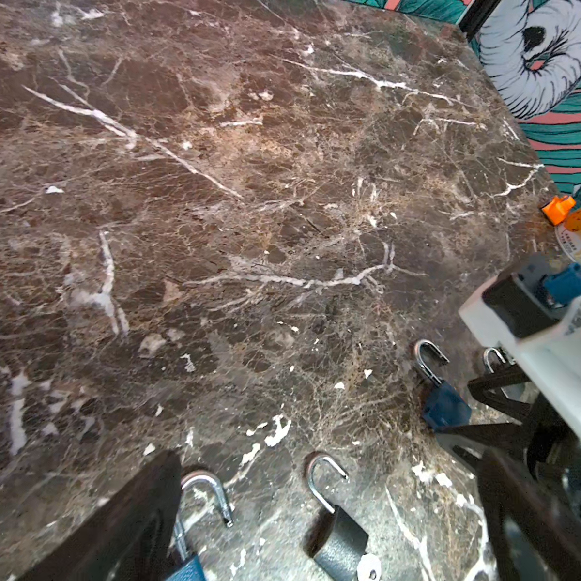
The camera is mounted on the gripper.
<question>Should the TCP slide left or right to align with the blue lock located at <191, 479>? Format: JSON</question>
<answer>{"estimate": "left"}</answer>
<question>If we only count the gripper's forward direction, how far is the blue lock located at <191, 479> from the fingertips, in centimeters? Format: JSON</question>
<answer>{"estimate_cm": 6.3}</answer>
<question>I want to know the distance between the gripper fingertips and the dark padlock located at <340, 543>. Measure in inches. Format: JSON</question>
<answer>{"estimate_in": 6.0}</answer>
